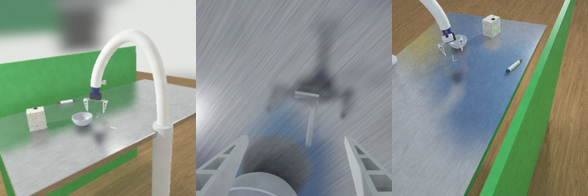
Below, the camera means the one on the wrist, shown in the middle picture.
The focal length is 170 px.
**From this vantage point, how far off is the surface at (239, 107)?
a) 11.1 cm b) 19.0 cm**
b)

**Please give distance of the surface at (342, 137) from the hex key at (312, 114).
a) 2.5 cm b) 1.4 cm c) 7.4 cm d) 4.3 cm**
d)

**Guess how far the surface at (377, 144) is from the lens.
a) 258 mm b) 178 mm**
b)

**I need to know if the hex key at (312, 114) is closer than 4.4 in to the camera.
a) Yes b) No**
b)

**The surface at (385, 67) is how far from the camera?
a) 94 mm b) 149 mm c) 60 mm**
b)

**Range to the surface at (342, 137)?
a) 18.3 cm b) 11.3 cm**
a)

